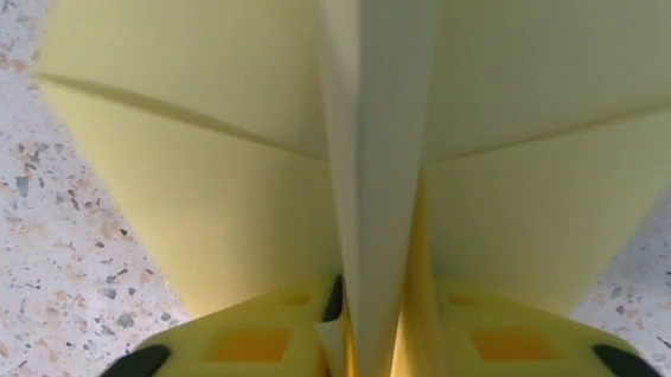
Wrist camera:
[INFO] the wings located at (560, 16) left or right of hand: right
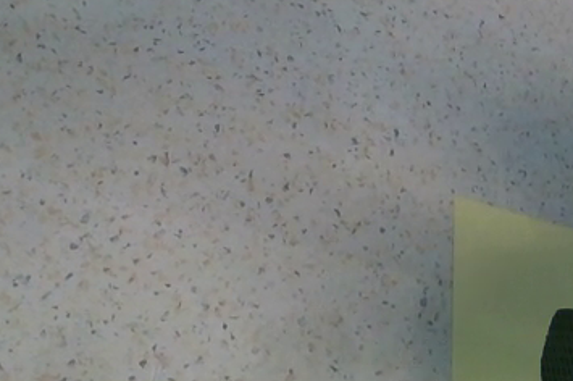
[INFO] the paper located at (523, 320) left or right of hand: right
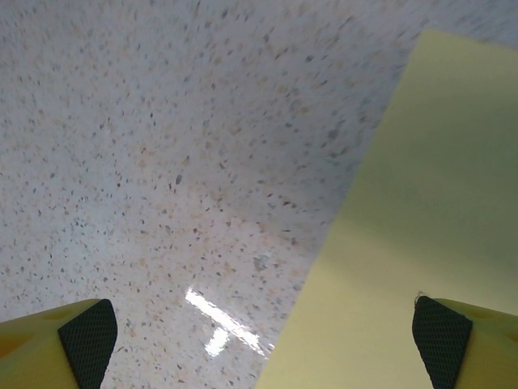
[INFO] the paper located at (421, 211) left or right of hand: right
